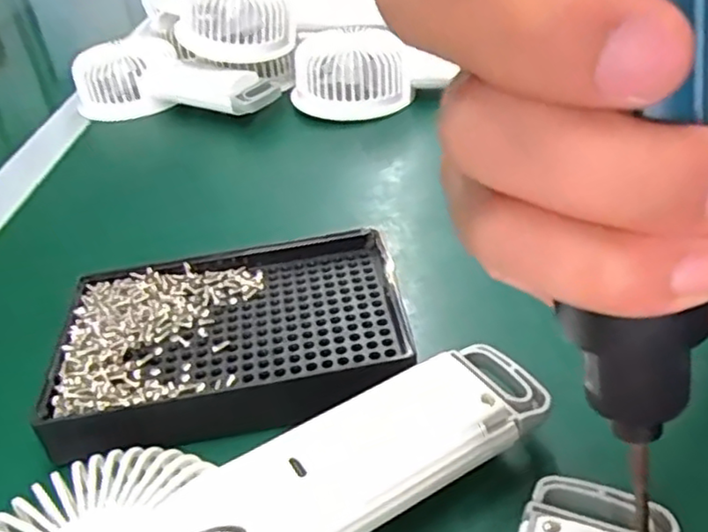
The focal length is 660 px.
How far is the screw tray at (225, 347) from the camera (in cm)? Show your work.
Opposite edges: (35, 407), (413, 342)
Actual span: about 15.7 cm
Span in the image = sqrt((413 - 35)^2 + (407 - 342)^2) = 384 px
Distance = focal length * actual span / span in the image = 660 * 15.7 / 384 = 27.0 cm
